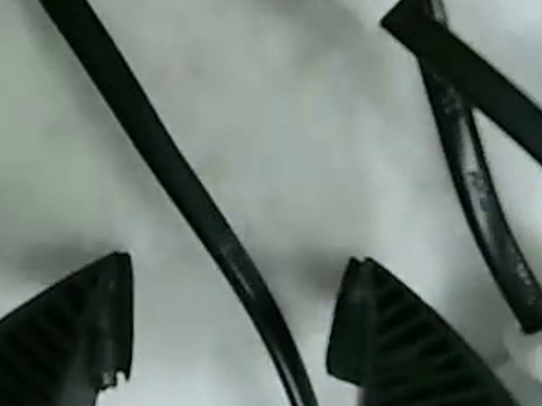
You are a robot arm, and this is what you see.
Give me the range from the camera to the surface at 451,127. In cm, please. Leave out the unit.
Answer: 12.4
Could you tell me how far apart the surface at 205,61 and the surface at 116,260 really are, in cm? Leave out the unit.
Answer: 3.2
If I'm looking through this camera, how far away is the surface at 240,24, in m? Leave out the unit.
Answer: 0.120
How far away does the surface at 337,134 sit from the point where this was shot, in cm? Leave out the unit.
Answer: 12.7
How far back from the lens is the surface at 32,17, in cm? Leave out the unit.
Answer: 11.4
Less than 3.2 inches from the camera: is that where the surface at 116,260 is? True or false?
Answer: false
